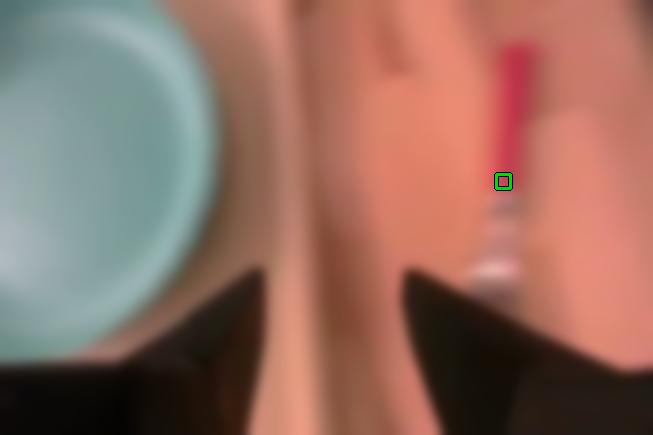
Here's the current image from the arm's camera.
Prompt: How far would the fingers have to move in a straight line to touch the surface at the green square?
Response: Approx. 6.6 inches.

